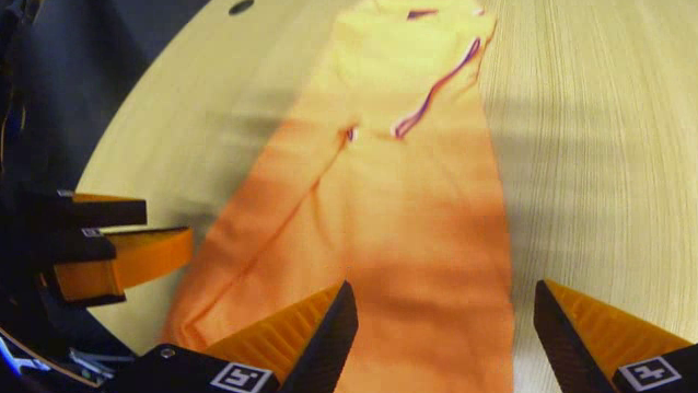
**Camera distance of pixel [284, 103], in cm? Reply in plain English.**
Seen from the camera, pixel [284, 103] lies at a depth of 38.6 cm.

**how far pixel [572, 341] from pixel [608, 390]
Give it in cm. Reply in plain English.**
The Euclidean distance from pixel [572, 341] to pixel [608, 390] measures 3.0 cm.

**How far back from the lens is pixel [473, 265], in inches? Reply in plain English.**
The range from the camera to pixel [473, 265] is 9.6 in.

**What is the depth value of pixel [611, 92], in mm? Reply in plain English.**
The camera is separated from pixel [611, 92] by 267 mm.

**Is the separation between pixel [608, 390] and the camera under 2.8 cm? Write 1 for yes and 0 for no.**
0

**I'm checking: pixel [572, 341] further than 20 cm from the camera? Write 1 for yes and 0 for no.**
0

